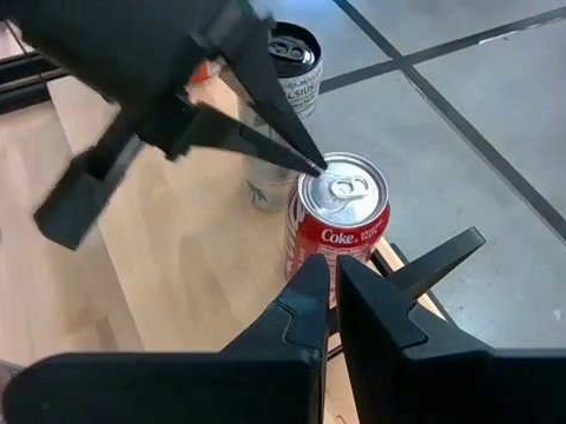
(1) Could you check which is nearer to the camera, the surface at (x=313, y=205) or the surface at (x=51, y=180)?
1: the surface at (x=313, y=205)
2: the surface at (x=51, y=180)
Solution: 1: the surface at (x=313, y=205)
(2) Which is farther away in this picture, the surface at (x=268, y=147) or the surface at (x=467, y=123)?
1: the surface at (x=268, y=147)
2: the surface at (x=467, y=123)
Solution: 2: the surface at (x=467, y=123)
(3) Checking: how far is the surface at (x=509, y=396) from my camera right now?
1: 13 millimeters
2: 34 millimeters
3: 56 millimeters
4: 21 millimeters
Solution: 2: 34 millimeters
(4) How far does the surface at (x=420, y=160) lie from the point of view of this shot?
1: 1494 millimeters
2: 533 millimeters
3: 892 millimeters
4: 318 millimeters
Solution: 1: 1494 millimeters
